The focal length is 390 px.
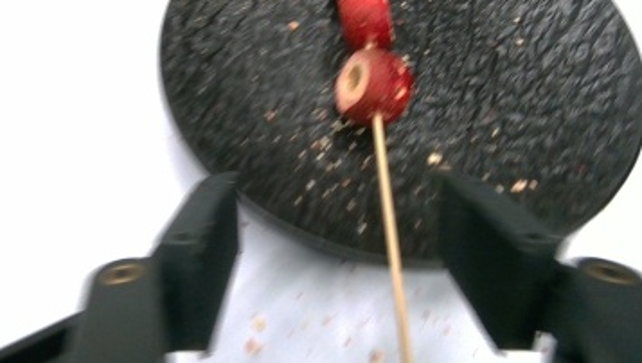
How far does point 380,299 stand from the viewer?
0.15m

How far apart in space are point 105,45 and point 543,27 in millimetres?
215

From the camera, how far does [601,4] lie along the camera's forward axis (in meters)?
0.19

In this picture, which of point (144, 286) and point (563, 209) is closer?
point (144, 286)

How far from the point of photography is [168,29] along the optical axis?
6.47 inches

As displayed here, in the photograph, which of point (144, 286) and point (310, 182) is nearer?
point (144, 286)

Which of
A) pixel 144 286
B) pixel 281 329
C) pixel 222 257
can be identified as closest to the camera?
pixel 144 286

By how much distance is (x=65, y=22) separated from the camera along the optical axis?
19.1 cm

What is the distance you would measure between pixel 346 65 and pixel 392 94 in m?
0.03

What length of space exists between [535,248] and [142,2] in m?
0.21

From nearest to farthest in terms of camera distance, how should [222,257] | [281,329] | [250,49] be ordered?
1. [222,257]
2. [281,329]
3. [250,49]

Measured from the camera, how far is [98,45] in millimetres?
186

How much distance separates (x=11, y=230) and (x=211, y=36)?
11.5 centimetres

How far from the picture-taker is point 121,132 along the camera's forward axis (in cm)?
16.8

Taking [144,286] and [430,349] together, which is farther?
[430,349]

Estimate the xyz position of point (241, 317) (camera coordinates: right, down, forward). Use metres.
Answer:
(-0.029, 0.050, 0.142)

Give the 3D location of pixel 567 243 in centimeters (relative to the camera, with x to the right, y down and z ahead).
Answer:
(9.9, 2.5, 16.4)

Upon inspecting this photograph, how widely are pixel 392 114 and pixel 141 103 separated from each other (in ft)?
0.37

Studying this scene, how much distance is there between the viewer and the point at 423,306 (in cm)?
14.9

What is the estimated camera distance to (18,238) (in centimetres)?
14.6

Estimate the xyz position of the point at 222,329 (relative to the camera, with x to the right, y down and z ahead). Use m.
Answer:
(-0.036, 0.054, 0.139)

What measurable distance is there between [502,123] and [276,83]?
9.9 cm

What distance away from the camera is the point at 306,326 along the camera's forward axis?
0.467 ft
